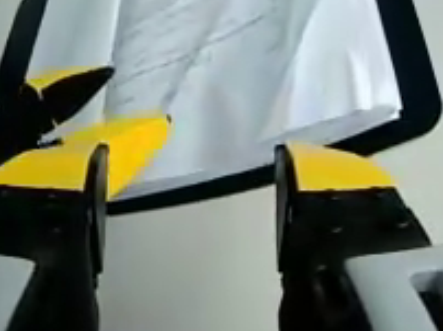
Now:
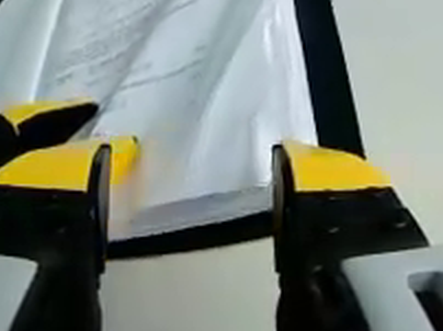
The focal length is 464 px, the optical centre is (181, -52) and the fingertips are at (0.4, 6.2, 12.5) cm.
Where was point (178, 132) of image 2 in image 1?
[270, 73]
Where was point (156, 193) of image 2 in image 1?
[254, 133]
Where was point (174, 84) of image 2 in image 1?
[255, 31]
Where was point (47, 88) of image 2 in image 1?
[120, 45]
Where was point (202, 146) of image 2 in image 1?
[296, 84]
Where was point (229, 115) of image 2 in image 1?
[321, 53]
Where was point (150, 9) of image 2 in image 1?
out of view
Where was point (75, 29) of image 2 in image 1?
out of view
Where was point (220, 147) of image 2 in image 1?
[318, 82]
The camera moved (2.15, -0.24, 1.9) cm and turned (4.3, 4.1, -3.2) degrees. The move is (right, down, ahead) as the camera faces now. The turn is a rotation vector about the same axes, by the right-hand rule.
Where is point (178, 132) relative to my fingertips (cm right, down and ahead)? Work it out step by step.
Same point in image 1: (270, 73)
Lens distortion: significant, but it mostly cancels in the depth
With the camera's turn undone = (270, 73) rotated by (-4.3, -4.1, 3.2) degrees = (230, 114)
Disparity in x = 230 − 178 = 52 px
Pixels from centre = 230 − 181 = 49 px
Depth = (focal length × move right − pixels from centre × move ahead) ÷ disparity = (464 × 2.15 − 49 × 1.9) ÷ 52 = (997.6 − 93.1) ÷ 52 = 904.5 ÷ 52 = 17.4 cm
Right of the camera ≈ -0.1 cm
Down from the camera ≈ 7.3 cm
From the fingertips = (right, down, depth) − fingertips = (-0.1, 7.3, 17.4) − (0.4, 6.2, 12.5) = (-0.5, 1.1, 4.9) cm
Is that point where the fingertips would close? no
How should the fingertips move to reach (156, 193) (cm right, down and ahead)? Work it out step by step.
Same point in image 1: (254, 133)
Lens distortion: too large to triangulate
Estimated depth ≈ 15.8 cm
Right of the camera ≈ -1.0 cm
Down from the camera ≈ 9.3 cm
From the fingertips = (right, down, depth) − fingertips = (-1.0, 9.3, 15.8) − (0.4, 6.2, 12.5) = (-1.4, 3.1, 3.3) cm
Is that point where the fingertips would close? no
